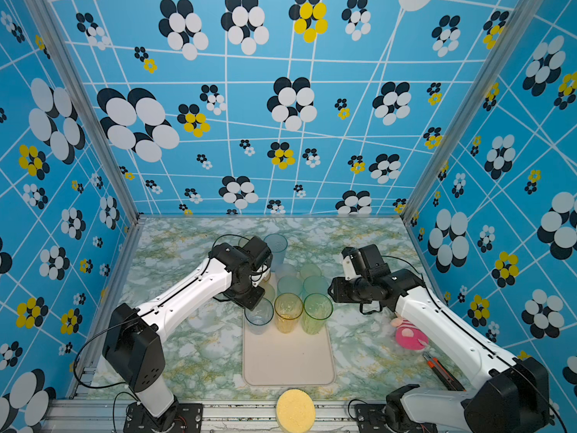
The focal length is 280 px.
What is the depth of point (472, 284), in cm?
89.0
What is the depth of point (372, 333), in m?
0.902
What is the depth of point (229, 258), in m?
0.575
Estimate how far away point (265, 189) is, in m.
1.175
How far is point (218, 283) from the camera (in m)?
0.540
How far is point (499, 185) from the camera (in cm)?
80.1
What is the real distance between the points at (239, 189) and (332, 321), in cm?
61.9
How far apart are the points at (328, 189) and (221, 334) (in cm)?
69.6
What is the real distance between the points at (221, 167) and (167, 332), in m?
0.760
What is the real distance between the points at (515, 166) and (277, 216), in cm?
78.7
